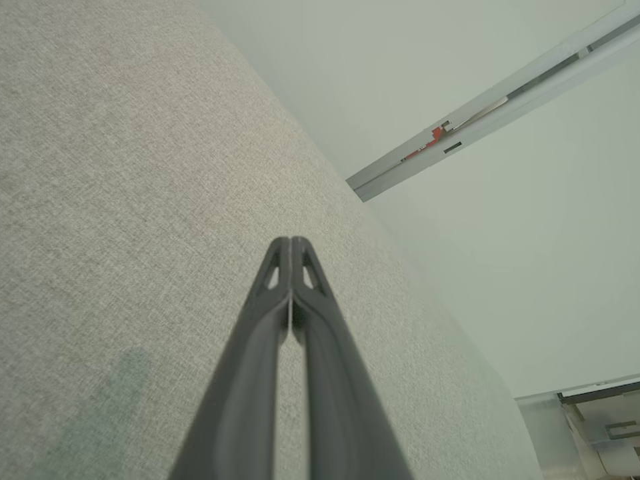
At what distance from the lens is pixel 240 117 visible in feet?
0.962

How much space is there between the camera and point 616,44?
1.815ft

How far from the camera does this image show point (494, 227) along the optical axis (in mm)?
810

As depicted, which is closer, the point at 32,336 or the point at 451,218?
the point at 32,336

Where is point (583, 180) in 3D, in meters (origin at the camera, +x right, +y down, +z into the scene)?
(0.550, -0.126, 0.715)

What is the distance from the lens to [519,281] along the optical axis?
896mm

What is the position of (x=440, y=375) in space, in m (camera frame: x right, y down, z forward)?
(0.137, 0.154, 0.389)

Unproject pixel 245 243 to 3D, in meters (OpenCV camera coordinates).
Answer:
(-0.053, 0.002, 0.226)

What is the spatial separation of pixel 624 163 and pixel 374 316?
0.697m

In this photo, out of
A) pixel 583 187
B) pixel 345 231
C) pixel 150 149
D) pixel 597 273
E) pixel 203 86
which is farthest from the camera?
pixel 597 273

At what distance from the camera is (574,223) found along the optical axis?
778mm

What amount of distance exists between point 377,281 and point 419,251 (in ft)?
1.810

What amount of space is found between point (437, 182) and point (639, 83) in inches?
14.67

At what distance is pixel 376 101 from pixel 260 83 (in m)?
0.361

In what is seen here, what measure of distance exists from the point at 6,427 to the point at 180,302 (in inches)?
3.36

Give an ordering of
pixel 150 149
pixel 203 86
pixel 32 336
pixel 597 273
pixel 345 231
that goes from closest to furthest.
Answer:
pixel 32 336, pixel 150 149, pixel 203 86, pixel 345 231, pixel 597 273

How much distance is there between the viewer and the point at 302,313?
0.077 metres

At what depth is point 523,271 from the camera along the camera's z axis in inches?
34.44

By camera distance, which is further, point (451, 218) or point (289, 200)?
point (451, 218)

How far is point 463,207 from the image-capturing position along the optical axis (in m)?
0.789

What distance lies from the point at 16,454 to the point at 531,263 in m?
0.989

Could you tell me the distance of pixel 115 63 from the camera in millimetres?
199

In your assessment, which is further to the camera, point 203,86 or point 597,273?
point 597,273
